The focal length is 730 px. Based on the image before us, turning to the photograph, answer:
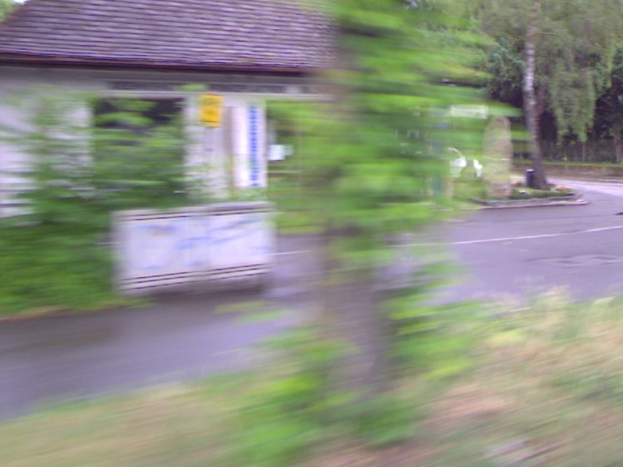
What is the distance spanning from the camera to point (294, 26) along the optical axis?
1671cm

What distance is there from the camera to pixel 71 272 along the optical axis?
22.3 feet

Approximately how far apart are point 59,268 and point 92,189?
0.70 meters

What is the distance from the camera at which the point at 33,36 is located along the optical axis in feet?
45.2

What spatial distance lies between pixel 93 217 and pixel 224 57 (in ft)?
28.5

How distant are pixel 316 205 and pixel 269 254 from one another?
910 centimetres

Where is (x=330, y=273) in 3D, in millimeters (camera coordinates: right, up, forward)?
(247, -451, 8848)

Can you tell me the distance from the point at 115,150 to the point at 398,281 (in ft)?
10.2

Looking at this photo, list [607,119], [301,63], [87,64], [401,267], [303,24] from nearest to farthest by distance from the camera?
[401,267]
[87,64]
[301,63]
[303,24]
[607,119]

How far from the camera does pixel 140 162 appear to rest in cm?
726

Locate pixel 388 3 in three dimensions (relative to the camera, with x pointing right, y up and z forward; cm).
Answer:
(32, 93, 303)

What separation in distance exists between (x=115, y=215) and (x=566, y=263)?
17.6 ft

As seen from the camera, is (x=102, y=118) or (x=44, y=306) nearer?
(x=44, y=306)

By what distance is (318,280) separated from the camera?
8.27 meters

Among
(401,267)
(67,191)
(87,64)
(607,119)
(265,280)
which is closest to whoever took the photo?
(67,191)

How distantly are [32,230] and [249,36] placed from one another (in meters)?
10.00

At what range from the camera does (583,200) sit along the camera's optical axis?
20158 mm

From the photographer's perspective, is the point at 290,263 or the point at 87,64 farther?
the point at 87,64

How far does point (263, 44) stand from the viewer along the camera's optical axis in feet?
52.0

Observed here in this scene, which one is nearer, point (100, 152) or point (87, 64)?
point (100, 152)

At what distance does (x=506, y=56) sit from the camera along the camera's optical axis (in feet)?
123

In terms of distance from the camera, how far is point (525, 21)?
19.1m

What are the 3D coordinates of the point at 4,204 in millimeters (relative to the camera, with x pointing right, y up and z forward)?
(-2582, 264, 6966)
